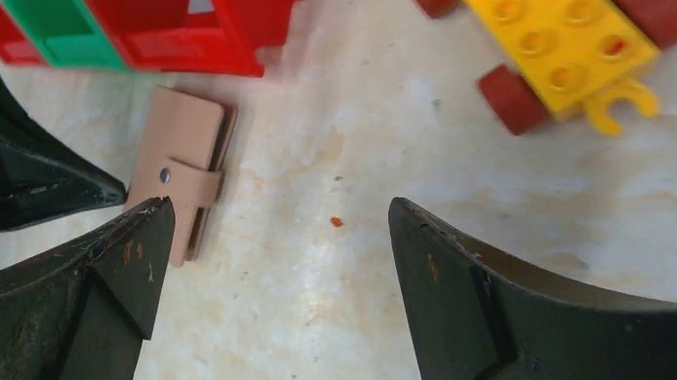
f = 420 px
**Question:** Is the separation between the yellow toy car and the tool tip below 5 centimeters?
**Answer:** no

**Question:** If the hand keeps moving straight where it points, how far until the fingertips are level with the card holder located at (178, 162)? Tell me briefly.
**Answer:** Roughly 8.4 centimeters ahead of the tips.

